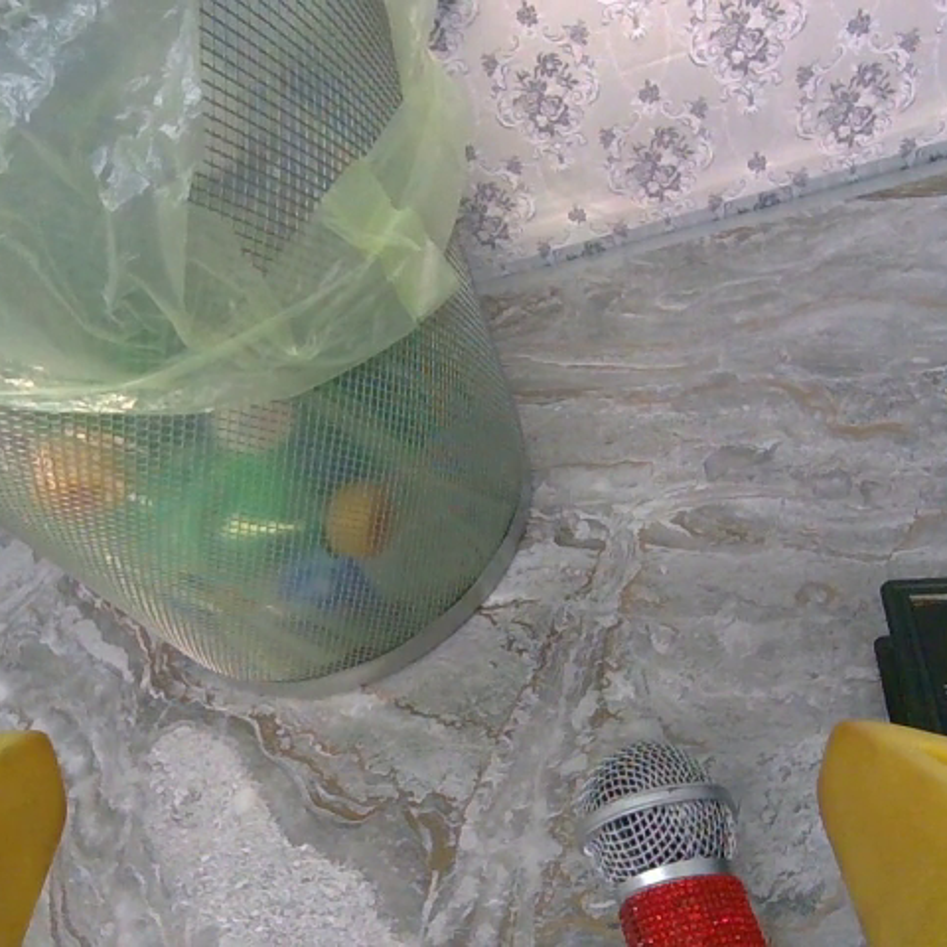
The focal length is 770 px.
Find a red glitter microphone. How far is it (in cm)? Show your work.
Pixel: (657, 823)
Edge pixels: (599, 869), (735, 836)
Span in pixels = √((735 - 599)² + (869 - 836)²) = 140 px
True span ≈ 4.3 cm
Depth = focal length · true span / span in pixels = 770 · 4.3 / 140 = 23.6 cm
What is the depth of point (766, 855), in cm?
25.4
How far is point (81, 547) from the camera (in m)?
0.272
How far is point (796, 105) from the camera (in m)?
0.460
